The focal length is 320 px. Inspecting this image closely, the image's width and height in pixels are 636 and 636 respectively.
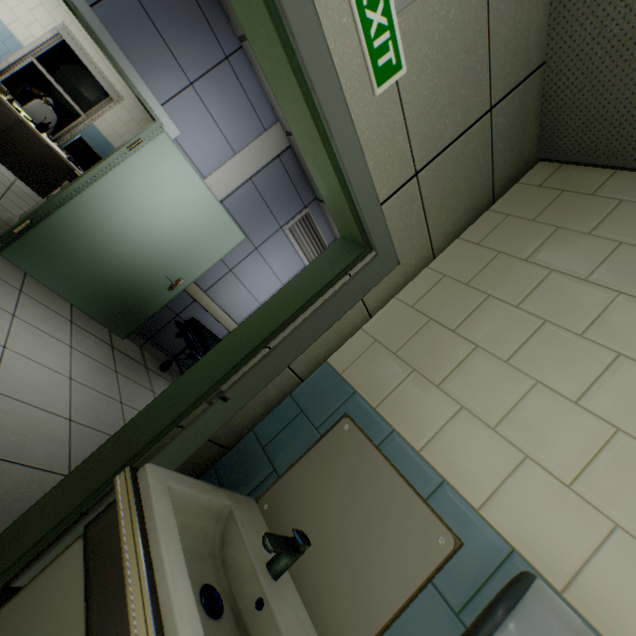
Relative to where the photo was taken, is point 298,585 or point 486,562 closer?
point 486,562

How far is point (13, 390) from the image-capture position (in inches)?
81.5

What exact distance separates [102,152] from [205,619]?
887 cm

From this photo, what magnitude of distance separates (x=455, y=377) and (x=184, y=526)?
3.63ft

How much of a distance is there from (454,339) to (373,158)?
84 cm

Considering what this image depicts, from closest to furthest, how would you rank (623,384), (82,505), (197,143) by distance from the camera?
(623,384), (82,505), (197,143)

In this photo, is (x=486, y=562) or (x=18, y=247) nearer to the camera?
(x=486, y=562)

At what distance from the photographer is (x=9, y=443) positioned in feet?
5.82

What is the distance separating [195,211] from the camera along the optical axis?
381 cm

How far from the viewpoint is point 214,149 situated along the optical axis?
3.77 metres

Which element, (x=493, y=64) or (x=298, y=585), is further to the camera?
(x=493, y=64)

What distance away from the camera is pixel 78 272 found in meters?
3.47

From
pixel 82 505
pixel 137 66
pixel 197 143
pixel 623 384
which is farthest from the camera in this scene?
pixel 197 143

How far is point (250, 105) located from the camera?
12.3 ft

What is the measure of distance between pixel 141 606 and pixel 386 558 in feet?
2.39

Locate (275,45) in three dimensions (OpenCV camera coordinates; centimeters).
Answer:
(-12, -79, 92)

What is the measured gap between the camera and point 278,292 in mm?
1527

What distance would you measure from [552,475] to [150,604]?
114cm

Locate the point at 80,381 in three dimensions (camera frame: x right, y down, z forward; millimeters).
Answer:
(-2031, 541, 2725)

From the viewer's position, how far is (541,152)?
5.91 ft

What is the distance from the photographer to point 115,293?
374cm

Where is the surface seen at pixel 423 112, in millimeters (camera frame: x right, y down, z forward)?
(420, -815, 1263)

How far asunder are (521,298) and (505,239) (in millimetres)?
391
